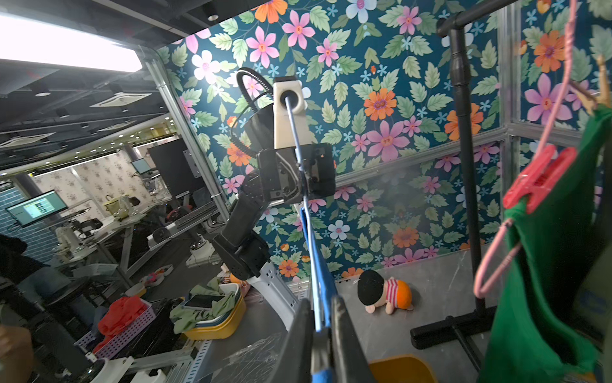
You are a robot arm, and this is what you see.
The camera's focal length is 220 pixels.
Input: Tell me the distance from the viewpoint to the surface at 474,90. Give it in centimeters. Format: JSON
Output: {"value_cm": 64.6}
Input: Please tell me the depth of the surface at 237,360 as seen from the camera. Give it in centimeters. Format: JSON
Output: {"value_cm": 76.5}
Input: whats closer to the camera the surface at 406,257 or the surface at 444,94
Format: JSON
Output: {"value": "surface at 444,94"}
Input: What depth would a depth sensor at the camera report for the surface at 104,327? Give it in centimeters. Format: JSON
Output: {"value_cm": 126.7}
Input: Of the surface at 301,113 and the surface at 245,300, which has the smaller depth? Format: JSON
Output: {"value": "surface at 301,113"}
